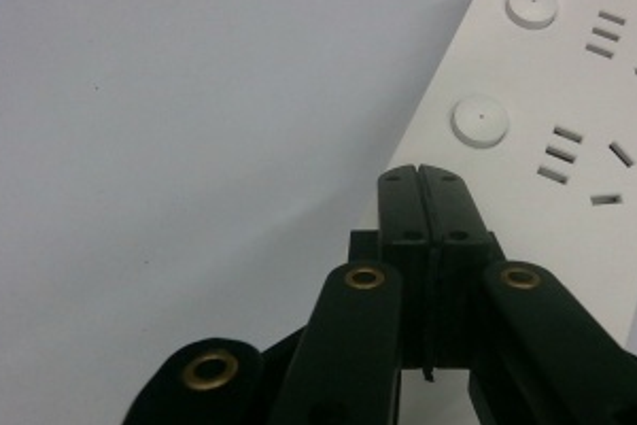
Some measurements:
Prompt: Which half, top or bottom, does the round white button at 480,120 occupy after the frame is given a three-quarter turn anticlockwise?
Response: bottom

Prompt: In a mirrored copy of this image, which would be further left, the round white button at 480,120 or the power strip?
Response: the power strip

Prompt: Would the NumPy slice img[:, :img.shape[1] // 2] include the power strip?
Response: no

